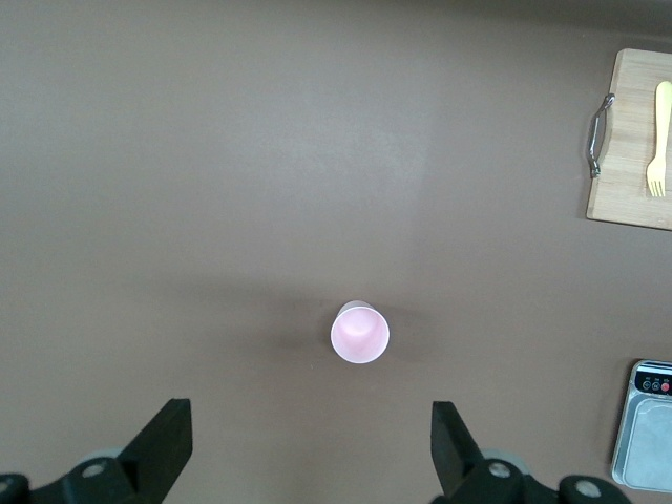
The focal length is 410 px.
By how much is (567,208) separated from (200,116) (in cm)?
54.9

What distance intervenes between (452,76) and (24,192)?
0.630 meters

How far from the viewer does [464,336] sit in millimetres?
618

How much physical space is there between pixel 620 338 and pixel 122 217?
2.528 ft

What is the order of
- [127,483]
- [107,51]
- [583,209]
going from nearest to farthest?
[127,483], [107,51], [583,209]

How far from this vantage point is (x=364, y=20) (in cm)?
56.0

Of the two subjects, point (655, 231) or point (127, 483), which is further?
point (655, 231)

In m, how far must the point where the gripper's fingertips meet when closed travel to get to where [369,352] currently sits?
0.398

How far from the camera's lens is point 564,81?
576mm

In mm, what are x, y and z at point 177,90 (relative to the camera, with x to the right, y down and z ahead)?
(-225, -232, 565)

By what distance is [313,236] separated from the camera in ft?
1.950

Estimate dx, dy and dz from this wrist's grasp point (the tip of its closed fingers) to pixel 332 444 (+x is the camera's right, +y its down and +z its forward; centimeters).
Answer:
(-0.1, 23.2, 47.0)

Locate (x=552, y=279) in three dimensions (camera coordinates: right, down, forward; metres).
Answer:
(0.322, 0.035, 0.610)

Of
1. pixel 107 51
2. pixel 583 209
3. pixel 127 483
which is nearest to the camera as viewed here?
pixel 127 483

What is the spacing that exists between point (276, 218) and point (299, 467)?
0.391m

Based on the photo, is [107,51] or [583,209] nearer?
[107,51]

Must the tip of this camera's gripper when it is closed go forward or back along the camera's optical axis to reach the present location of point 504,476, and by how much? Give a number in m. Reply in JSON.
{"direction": "back", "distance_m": 0.063}

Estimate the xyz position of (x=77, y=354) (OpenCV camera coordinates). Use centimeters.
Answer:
(-39.4, 14.7, 60.7)

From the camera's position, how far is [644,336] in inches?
24.59

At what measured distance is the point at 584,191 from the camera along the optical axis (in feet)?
1.953

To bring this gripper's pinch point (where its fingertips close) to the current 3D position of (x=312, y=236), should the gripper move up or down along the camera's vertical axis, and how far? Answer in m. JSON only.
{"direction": "up", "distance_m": 0.091}

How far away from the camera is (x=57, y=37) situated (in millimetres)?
552

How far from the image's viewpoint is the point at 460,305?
612 mm

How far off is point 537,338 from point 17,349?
2.577 ft

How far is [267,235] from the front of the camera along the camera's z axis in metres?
0.592

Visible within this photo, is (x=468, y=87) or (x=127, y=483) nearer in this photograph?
(x=127, y=483)

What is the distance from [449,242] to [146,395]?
51.4 cm
